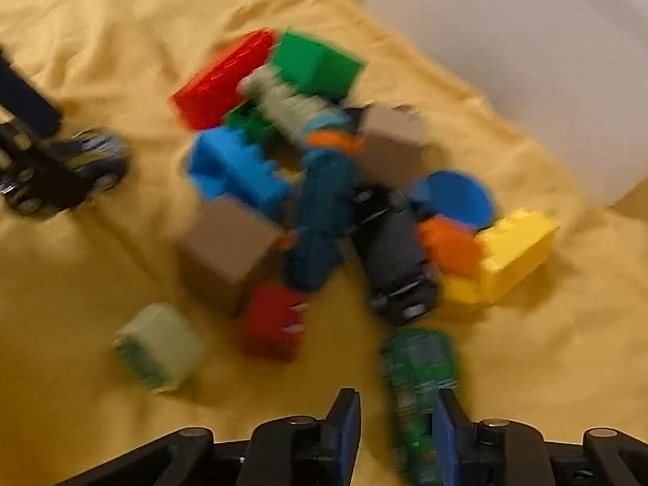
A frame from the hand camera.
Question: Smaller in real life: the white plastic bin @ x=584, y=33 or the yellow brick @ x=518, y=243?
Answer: the yellow brick

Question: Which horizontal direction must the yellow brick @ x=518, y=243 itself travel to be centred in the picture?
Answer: left

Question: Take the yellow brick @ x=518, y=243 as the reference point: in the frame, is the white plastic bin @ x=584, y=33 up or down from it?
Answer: up

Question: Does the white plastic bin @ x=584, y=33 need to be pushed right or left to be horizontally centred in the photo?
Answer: left

